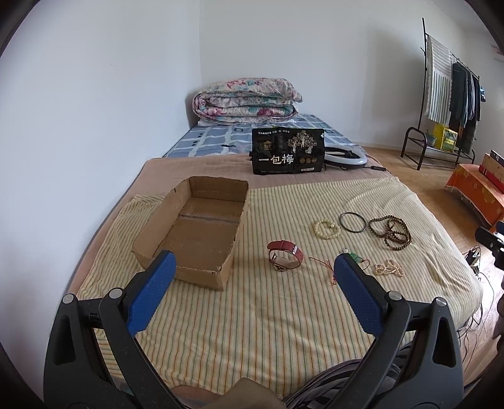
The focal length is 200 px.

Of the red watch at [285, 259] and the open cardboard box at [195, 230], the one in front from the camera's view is the red watch.
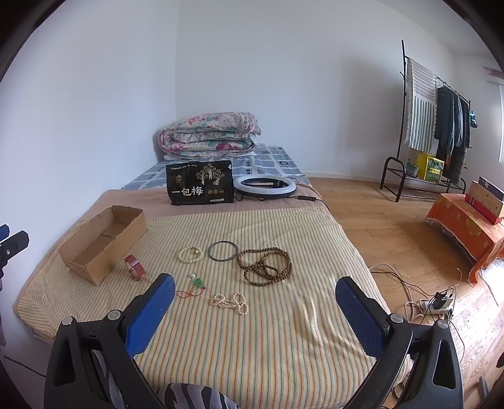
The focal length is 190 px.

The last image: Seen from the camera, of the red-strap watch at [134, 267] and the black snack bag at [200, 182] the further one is the black snack bag.
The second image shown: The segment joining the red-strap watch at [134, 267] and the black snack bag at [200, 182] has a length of 0.387m.
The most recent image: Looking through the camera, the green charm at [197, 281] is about 0.369m away.
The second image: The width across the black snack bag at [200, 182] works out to 0.151m.
